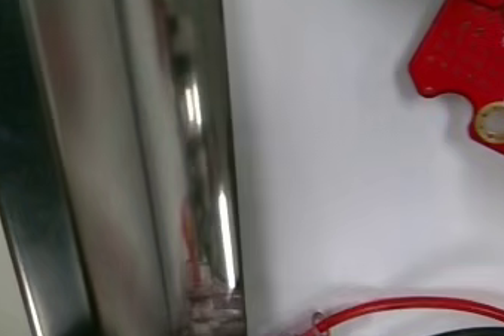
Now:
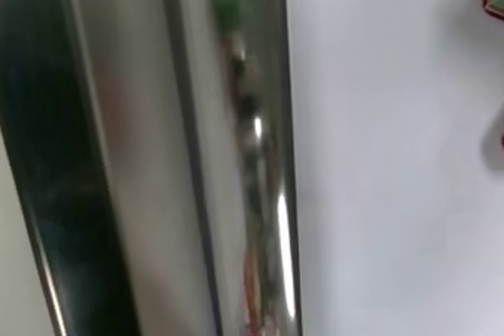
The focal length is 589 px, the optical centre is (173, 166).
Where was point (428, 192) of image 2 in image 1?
[350, 119]
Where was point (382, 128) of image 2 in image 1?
[307, 60]
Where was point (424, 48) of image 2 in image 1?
out of view
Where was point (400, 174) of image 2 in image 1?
[324, 103]
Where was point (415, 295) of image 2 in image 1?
[342, 217]
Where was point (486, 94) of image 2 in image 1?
[397, 26]
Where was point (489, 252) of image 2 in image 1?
[406, 174]
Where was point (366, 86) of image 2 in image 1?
[291, 21]
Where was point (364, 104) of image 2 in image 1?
[290, 38]
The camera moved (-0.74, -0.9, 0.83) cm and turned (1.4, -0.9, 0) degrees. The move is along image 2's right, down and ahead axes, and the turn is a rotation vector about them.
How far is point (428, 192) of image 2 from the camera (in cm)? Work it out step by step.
Match in image 1: (350, 119)
Lens distortion: small
Corrected for the turn = (350, 119) rotated by (-1.4, 0.9, 0) degrees = (360, 133)
Parallax in x = 360 - 428 = -68 px
Pixels from centre = 360 - 173 = 187 px
Depth = (focal length · move right - pixels from centre · move ahead) / parallax = (589 · (-0.74) - 187 · 0.83) / (-68) = (-435.86 - 155.21) / (-68) = -591.07 / (-68) = 8.7 cm
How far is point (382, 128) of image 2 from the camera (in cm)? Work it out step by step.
Match in image 1: (307, 60)
Lens distortion: small
Corrected for the turn = (307, 60) rotated by (-1.4, 0.9, 0) degrees = (316, 74)
Parallax in x = 316 - 382 = -66 px
Pixels from centre = 316 - 173 = 143 px
Depth = (focal length · move right - pixels from centre · move ahead) / parallax = (589 · (-0.74) - 143 · 0.83) / (-66) = (-435.86 - 118.69) / (-66) = -554.55 / (-66) = 8.4 cm
